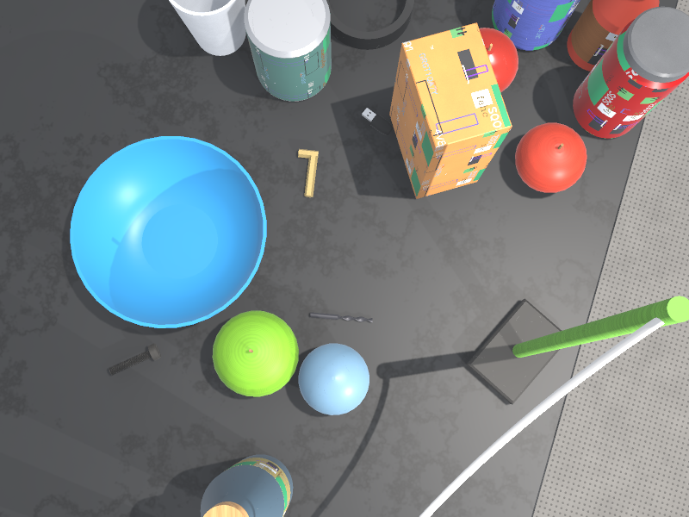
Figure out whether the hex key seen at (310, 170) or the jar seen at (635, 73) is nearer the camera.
The nearer one is the jar.
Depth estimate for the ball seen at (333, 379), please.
Estimated at 681 mm.
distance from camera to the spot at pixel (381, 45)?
Roughly 794 mm.
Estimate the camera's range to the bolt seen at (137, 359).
735 mm, roughly.
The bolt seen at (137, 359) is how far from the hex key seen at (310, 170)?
It's about 238 mm.
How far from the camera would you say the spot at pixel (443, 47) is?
It's about 627 mm away.
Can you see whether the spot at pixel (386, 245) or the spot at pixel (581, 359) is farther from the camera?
I'd go with the spot at pixel (581, 359).
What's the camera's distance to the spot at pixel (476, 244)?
It's 766 mm away.
